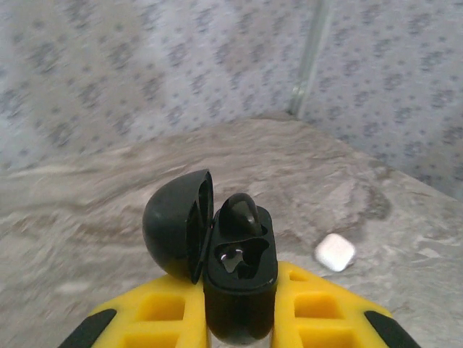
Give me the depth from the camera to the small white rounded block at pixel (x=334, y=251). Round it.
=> 39 centimetres
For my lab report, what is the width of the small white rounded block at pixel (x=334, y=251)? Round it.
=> 5 centimetres
